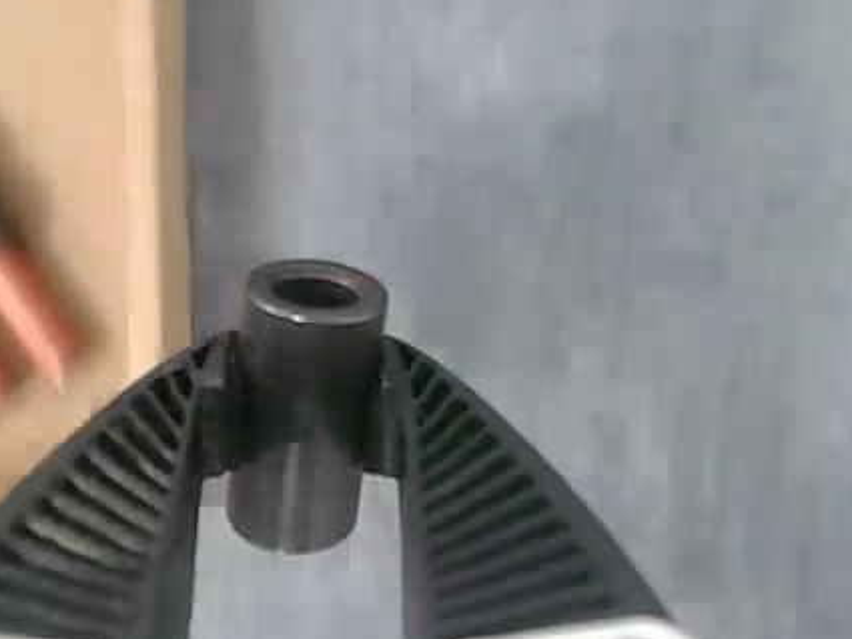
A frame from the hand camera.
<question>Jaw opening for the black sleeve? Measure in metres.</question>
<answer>0.018</answer>
